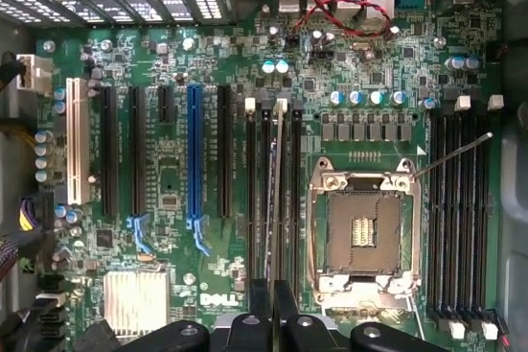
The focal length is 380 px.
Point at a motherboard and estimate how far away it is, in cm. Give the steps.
Pixel: (212, 159)
Opposite edges: (36, 165), (498, 177)
Size in pixels = √((498 − 36)² + (177 − 165)²) = 462 px
Physical size ≈ 31.9 cm
Distance from the camera = focal length × physical size / size in pixels = 380 × 31.9 / 462 = 26.2 cm
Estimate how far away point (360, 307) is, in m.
0.26
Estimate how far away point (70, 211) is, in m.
0.27
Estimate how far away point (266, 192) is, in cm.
26.2
